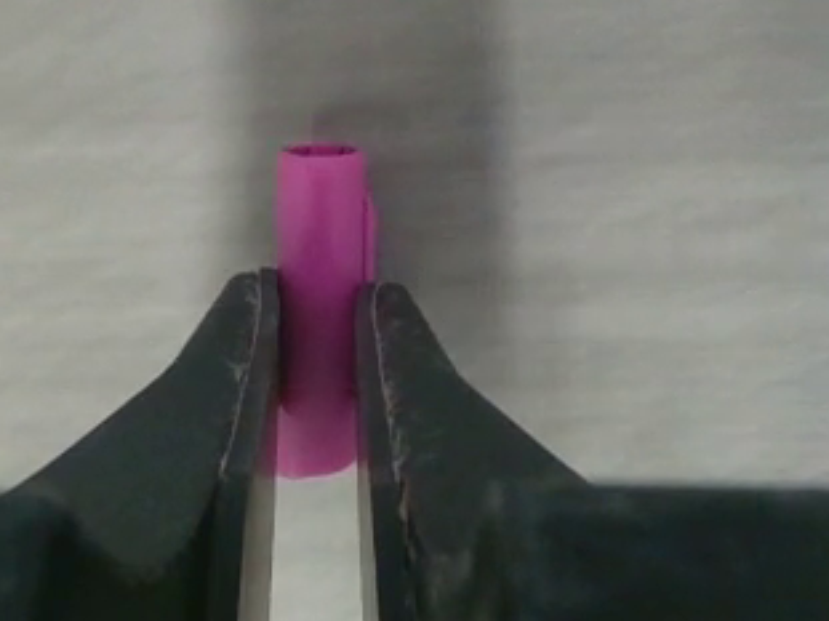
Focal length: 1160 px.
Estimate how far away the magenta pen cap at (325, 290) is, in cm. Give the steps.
Actual size ≈ 4.1 cm
Edges: (325, 142), (325, 473)
Size in pixels = 473 - 142 = 331 px
Distance from the camera = focal length × actual size / size in pixels = 1160 × 4.1 / 331 = 14.4 cm
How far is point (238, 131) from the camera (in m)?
0.15
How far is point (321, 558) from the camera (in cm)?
16.9
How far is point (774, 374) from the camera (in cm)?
15.4
